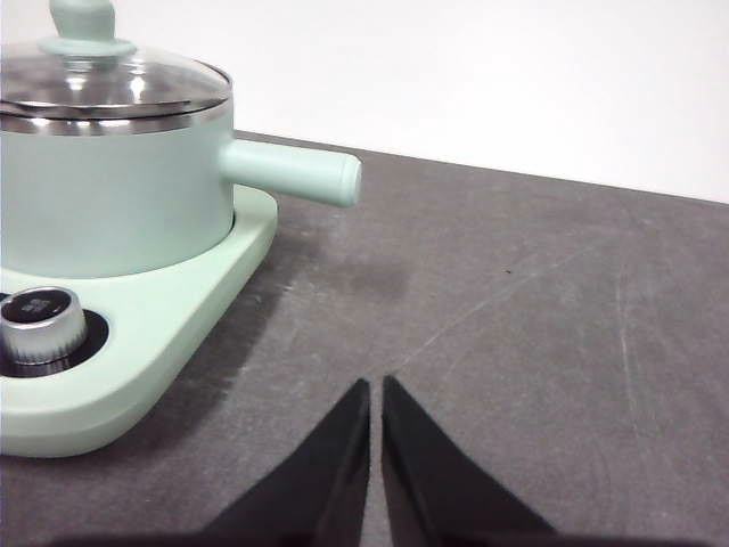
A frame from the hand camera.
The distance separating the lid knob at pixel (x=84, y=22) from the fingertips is 27.1 centimetres.
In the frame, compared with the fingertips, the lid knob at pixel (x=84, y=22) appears higher.
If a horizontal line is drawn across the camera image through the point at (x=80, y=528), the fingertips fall above it.
